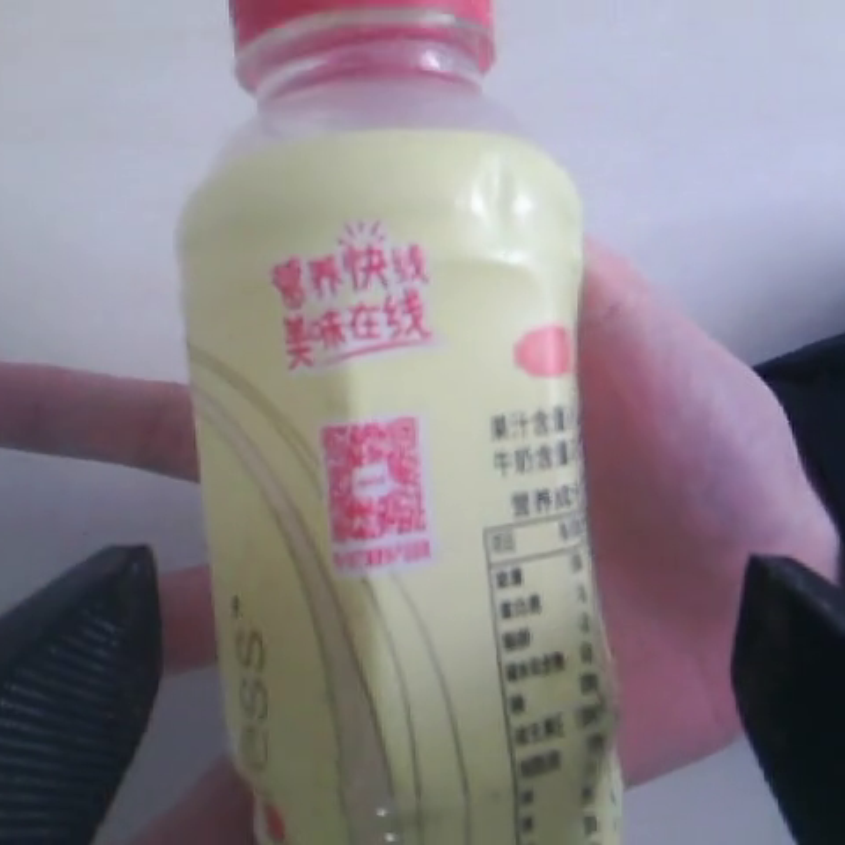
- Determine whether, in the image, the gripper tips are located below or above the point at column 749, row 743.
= above
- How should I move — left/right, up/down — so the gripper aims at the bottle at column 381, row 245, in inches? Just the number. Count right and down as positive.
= -0.4, -2.0
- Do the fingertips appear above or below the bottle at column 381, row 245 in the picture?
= below
